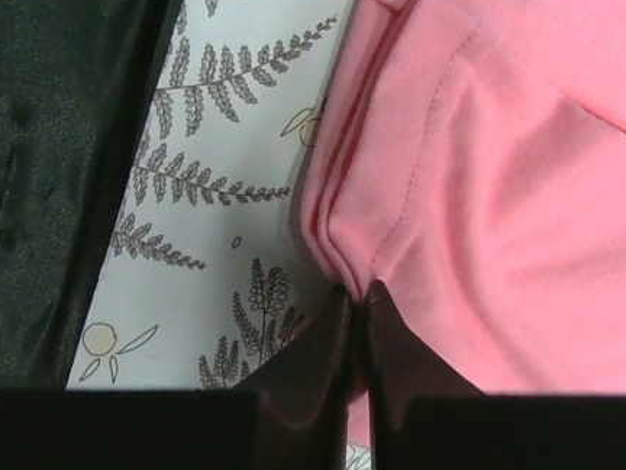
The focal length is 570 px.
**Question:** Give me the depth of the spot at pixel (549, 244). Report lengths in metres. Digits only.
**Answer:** 0.156

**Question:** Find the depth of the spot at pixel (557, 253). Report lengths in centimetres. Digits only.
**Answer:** 15.7

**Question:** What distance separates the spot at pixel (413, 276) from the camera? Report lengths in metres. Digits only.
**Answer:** 0.147

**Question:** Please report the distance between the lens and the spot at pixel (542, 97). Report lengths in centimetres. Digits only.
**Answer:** 14.4

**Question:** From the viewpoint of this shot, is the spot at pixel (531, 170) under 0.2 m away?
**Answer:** yes

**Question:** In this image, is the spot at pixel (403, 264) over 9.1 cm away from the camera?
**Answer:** yes

